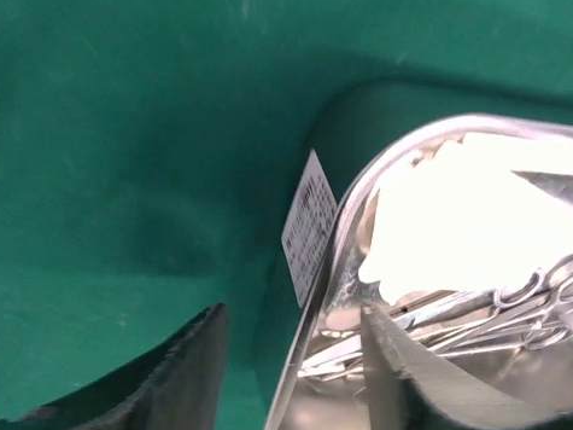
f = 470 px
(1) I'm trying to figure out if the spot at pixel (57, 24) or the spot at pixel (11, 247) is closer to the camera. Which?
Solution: spot at pixel (57, 24)
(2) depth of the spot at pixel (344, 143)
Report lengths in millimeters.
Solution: 127
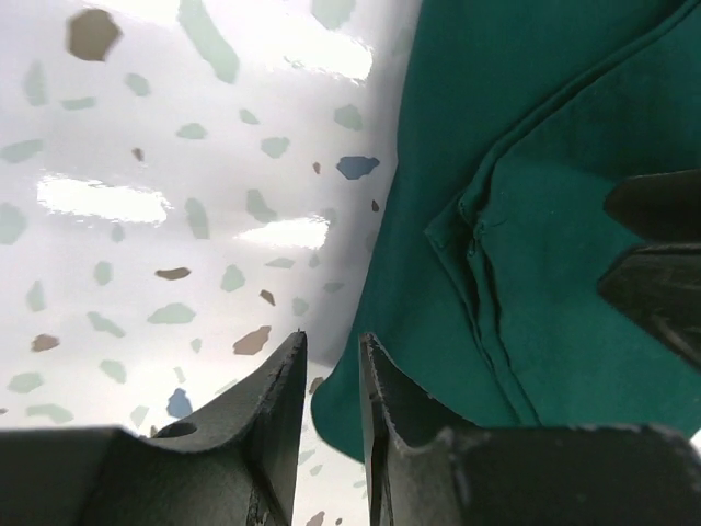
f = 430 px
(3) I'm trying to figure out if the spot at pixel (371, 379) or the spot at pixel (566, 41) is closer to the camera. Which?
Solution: spot at pixel (371, 379)
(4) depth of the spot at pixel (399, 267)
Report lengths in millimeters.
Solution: 176
